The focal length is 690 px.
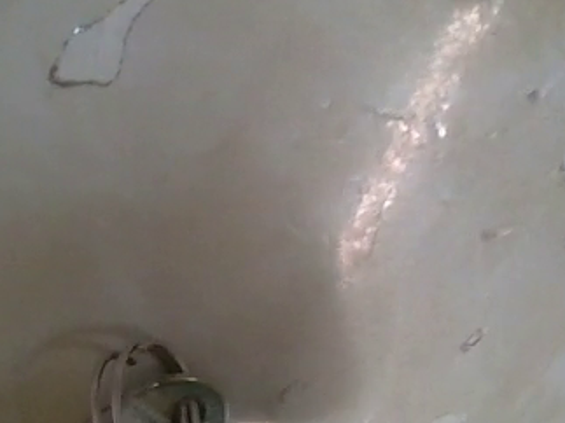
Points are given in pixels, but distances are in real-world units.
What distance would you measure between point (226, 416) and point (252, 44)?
0.053 m

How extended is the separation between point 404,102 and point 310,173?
16 millimetres

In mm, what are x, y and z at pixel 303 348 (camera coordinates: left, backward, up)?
(-3, -100, -20)

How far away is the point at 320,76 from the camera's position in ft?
0.296

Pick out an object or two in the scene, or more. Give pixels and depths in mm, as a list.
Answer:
- pale table (298, 70): 89 mm

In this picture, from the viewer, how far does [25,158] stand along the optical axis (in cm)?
8.2

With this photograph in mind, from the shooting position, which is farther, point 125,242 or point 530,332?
point 530,332

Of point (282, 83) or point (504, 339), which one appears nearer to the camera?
point (282, 83)

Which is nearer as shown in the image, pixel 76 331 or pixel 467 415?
pixel 76 331

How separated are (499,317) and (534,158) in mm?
25

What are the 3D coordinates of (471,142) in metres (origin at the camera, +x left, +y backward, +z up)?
(-0.026, -0.099, 0.010)

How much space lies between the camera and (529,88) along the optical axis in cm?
9.9

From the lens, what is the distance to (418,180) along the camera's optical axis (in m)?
0.098

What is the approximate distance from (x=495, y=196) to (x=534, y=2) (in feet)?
0.089

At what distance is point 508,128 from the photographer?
3.93 inches

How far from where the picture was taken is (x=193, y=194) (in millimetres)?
90

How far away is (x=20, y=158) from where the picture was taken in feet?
0.270

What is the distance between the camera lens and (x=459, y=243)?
0.337ft
